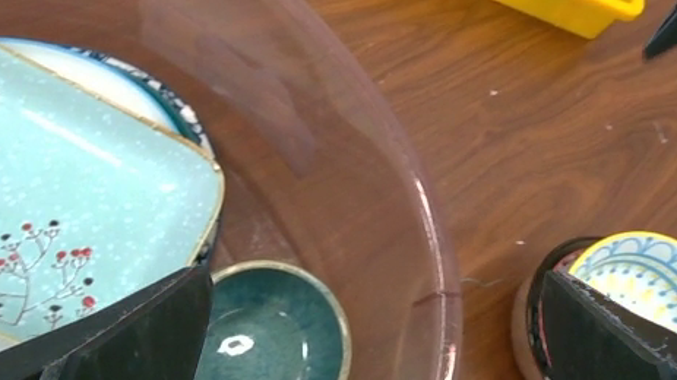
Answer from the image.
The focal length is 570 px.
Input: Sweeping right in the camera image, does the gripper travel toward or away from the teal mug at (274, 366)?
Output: Away from
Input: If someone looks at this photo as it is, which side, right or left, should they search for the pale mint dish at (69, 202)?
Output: Left
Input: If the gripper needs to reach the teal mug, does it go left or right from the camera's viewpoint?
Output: Left
